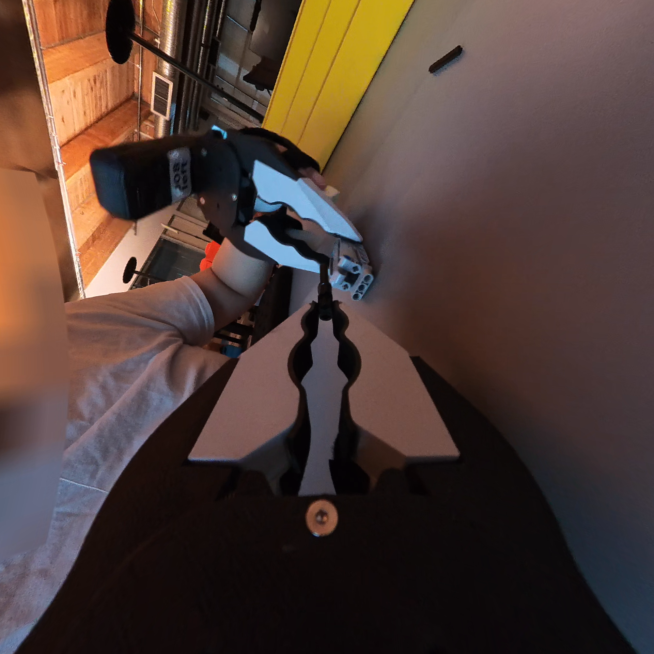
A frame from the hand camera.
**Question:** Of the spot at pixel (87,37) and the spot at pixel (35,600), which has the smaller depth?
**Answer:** The spot at pixel (35,600)

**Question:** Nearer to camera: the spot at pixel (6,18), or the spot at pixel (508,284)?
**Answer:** The spot at pixel (508,284)

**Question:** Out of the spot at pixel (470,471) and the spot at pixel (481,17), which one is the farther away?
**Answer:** The spot at pixel (481,17)

